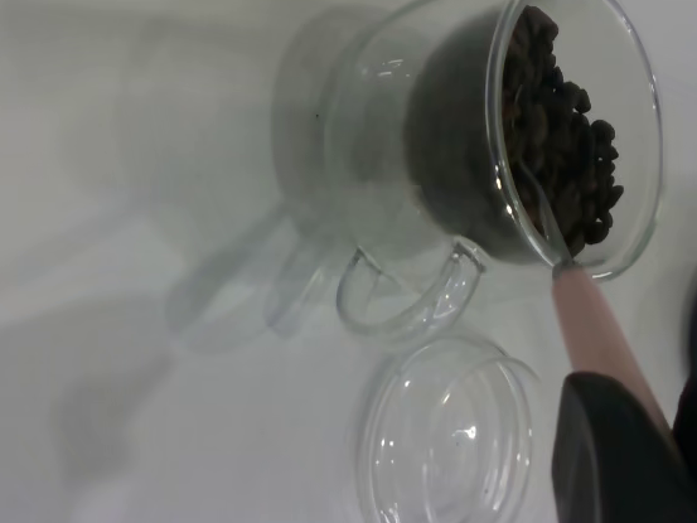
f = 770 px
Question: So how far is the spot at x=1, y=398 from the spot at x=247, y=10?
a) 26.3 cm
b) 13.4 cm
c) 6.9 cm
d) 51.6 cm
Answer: b) 13.4 cm

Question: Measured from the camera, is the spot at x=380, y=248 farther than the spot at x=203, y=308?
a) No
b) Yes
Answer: b) Yes

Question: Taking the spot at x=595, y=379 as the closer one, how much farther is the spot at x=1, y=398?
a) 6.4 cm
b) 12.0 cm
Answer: a) 6.4 cm

